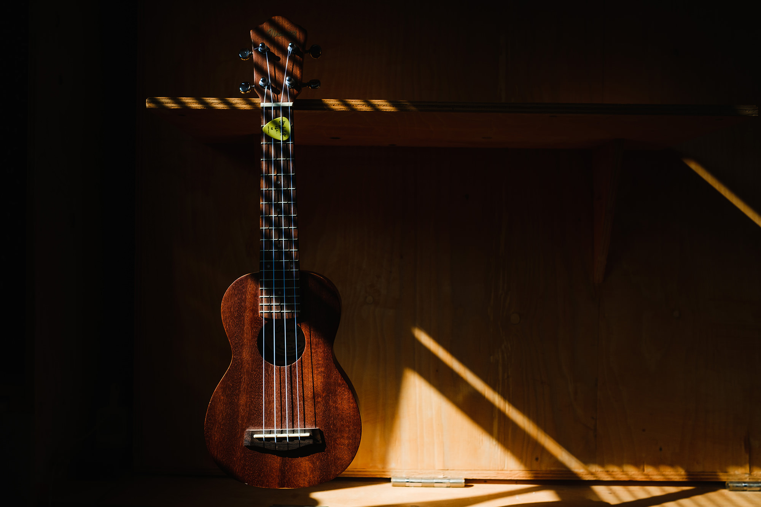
* **width across the ukulele neck:** 4 cm
* **bigger (the ukulele neck or the ukulele):** the ukulele
* **the ukulele bridge size along longest axis:** 9 cm
* **sensor-to-ukulele neck distance:** 72 cm
